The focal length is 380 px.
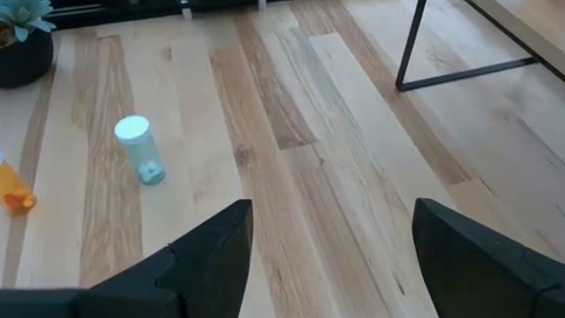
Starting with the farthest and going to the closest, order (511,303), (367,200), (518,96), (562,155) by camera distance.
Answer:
(518,96)
(562,155)
(367,200)
(511,303)

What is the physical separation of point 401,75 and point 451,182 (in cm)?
13.5

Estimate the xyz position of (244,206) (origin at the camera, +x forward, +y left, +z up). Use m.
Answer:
(0.100, 0.010, -0.013)

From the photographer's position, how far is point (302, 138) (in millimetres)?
378

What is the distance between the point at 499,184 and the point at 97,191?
1.188 feet

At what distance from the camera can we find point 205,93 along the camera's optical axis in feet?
1.39

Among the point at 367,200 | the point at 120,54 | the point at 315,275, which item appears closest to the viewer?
the point at 315,275

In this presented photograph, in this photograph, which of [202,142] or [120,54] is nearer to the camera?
[202,142]

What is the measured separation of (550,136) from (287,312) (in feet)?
1.06

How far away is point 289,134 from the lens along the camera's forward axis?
1.253 ft

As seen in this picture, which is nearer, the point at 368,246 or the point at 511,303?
the point at 511,303

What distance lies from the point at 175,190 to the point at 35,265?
0.12 m

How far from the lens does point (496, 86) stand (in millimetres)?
427

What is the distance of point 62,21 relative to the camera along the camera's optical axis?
50.6 cm

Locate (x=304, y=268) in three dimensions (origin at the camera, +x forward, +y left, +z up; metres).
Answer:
(0.289, -0.017, -0.084)

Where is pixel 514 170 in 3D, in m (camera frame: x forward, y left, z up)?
(0.348, -0.221, -0.011)

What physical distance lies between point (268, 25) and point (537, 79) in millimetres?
349

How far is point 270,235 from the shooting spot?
0.31 metres

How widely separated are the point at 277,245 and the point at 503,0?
0.25 metres

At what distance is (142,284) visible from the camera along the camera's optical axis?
0.06m

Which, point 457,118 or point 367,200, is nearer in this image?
point 367,200

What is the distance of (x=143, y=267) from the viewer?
2.68 inches

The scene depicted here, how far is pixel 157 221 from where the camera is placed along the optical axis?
0.32m
